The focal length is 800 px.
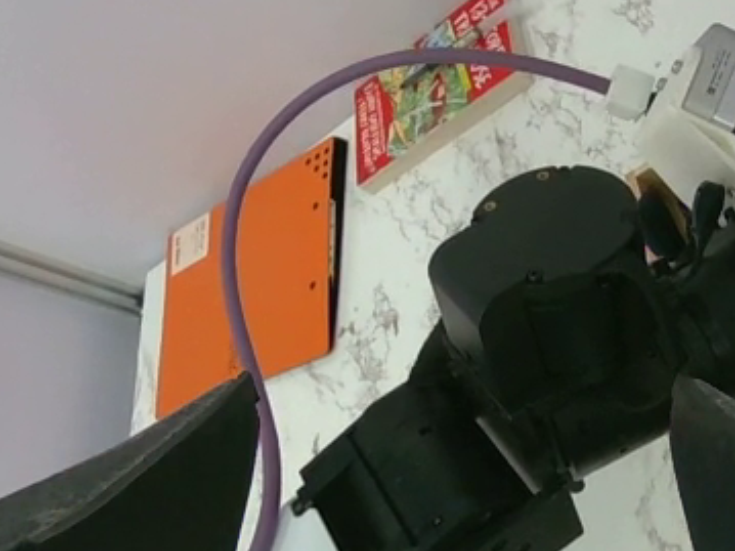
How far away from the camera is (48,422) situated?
3.318ft

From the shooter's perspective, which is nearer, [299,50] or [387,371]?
[387,371]

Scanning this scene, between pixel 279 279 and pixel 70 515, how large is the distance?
0.74 m

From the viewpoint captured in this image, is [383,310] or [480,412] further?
[383,310]

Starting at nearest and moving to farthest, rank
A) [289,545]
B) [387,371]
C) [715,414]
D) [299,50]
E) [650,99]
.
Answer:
[715,414], [289,545], [650,99], [387,371], [299,50]

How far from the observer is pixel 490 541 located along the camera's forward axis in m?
0.26

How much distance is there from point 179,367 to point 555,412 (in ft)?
2.39

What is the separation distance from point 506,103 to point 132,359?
67.4cm

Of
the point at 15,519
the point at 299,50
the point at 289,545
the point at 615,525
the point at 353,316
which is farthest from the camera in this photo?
the point at 299,50

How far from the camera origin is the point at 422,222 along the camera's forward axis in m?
0.71

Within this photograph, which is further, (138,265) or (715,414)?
(138,265)

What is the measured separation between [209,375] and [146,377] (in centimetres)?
15.6

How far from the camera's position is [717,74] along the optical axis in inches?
11.34

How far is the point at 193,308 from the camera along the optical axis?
37.49 inches

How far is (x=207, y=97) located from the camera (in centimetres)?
84.3

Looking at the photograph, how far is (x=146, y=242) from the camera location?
1056 millimetres

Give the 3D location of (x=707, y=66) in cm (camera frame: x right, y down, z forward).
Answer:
(12.8, -7.9, 28.9)

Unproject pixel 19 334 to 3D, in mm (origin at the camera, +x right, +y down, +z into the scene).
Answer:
(-421, 73, 1033)

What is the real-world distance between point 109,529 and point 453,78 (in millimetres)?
663

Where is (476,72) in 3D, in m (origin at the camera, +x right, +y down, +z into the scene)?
(0.095, -0.176, 0.693)

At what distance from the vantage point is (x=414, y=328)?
2.208 feet

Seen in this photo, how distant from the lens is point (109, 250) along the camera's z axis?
1.06 meters

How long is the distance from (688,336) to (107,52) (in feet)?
2.20
